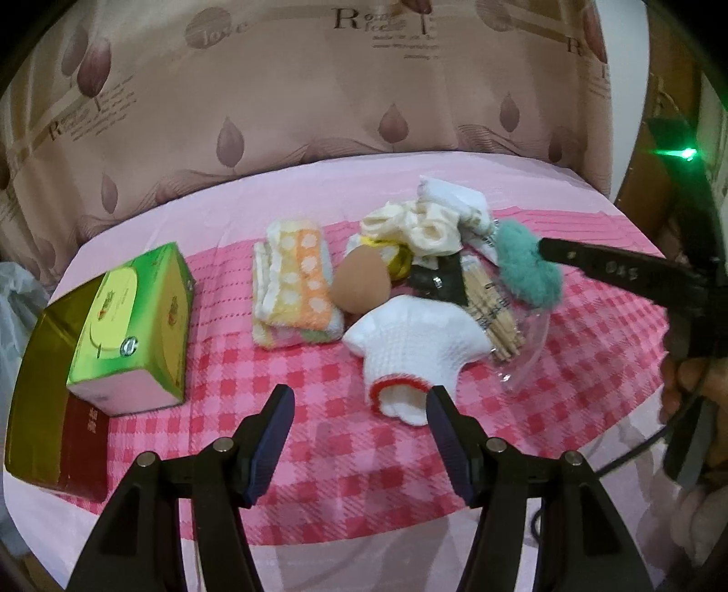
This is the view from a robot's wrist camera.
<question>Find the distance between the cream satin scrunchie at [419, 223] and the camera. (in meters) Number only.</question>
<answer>0.208</answer>
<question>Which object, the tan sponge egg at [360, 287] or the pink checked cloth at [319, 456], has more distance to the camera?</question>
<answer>tan sponge egg</answer>
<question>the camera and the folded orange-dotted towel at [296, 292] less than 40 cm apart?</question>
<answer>yep</answer>
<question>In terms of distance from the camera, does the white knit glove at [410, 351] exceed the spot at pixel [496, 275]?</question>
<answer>nope</answer>
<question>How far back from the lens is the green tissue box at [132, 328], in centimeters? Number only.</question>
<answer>14.5</answer>
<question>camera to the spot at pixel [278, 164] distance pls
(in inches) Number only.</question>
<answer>17.0</answer>
